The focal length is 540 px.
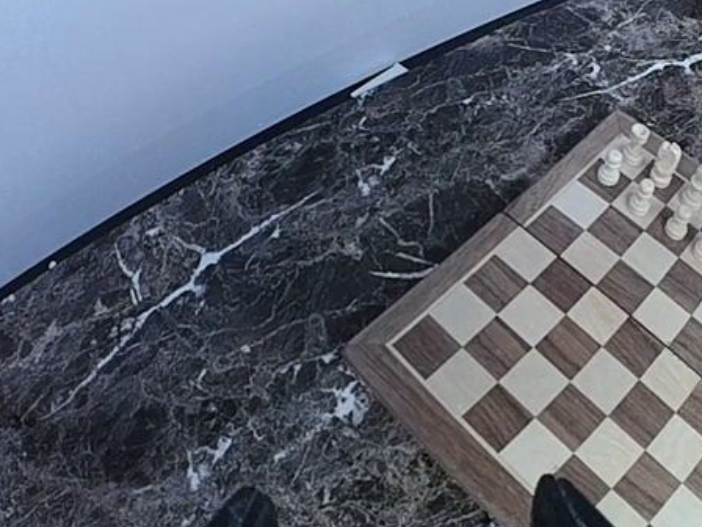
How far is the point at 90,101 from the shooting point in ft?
1.273

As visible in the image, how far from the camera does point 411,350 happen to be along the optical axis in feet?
1.060

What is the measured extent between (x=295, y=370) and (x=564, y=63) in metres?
0.361

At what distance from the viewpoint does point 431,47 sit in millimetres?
512

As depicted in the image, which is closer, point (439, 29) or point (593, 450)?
point (593, 450)

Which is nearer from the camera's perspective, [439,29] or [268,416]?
[268,416]

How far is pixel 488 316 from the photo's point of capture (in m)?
0.323

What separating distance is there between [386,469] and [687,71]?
0.440m

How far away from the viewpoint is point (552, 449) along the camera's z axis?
0.276m

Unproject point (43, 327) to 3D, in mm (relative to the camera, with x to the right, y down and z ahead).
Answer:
(-270, 59, 419)

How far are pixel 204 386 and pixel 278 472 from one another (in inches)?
3.26

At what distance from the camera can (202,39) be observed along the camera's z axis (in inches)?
15.70

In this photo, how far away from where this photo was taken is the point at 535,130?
0.418 metres

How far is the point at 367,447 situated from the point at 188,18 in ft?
1.109

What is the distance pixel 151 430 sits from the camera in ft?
1.167

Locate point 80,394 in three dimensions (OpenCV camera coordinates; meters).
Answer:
(-0.213, 0.105, 0.380)

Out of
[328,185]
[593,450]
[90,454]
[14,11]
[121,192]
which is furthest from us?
[121,192]

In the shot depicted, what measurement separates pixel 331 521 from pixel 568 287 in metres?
0.206

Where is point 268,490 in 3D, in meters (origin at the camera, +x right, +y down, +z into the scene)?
(-0.054, 0.144, 0.321)

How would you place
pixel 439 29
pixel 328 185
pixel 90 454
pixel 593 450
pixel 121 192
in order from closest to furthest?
pixel 593 450
pixel 90 454
pixel 328 185
pixel 121 192
pixel 439 29

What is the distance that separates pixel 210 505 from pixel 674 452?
0.286 m

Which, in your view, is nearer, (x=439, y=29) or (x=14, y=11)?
(x=14, y=11)

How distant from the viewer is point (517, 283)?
12.97 inches
